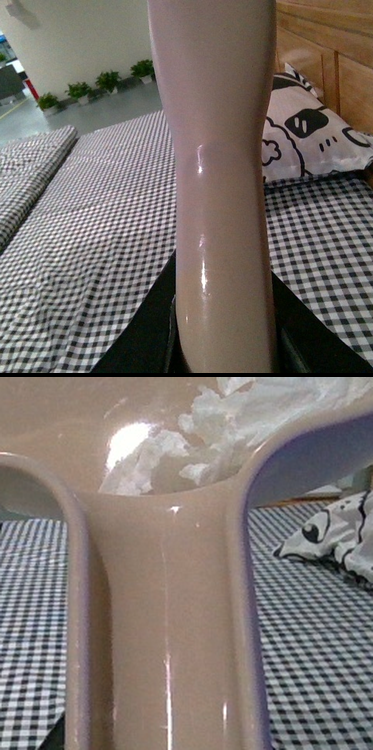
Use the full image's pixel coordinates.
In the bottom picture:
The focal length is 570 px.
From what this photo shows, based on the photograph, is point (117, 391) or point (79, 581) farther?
point (117, 391)

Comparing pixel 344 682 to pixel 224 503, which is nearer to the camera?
pixel 224 503

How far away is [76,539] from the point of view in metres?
0.090

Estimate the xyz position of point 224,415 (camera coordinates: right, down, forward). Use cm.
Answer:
(0.9, -3.7, 14.9)

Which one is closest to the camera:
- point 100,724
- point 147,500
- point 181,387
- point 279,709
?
point 100,724

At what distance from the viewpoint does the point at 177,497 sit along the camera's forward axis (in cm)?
10.3

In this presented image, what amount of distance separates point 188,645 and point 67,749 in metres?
0.025

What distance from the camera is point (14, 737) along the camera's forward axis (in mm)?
640

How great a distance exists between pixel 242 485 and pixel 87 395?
0.310 feet

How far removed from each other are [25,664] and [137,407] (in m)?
0.698

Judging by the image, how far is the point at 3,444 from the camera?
0.168 m

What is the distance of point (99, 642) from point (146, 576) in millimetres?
15

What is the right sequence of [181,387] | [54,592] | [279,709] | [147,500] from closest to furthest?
[147,500], [181,387], [279,709], [54,592]

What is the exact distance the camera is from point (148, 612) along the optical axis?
0.305 feet

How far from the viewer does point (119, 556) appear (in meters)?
0.097

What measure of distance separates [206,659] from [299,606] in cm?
95.9

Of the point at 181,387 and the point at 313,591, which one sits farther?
the point at 313,591

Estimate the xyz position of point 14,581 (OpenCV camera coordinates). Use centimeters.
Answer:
(-33.9, 3.4, 109.3)

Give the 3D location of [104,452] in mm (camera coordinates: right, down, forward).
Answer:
(-23, -31, 159)

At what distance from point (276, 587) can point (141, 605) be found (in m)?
1.032

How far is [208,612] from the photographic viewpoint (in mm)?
92

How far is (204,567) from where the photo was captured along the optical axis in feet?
0.313

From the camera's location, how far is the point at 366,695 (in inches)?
30.10
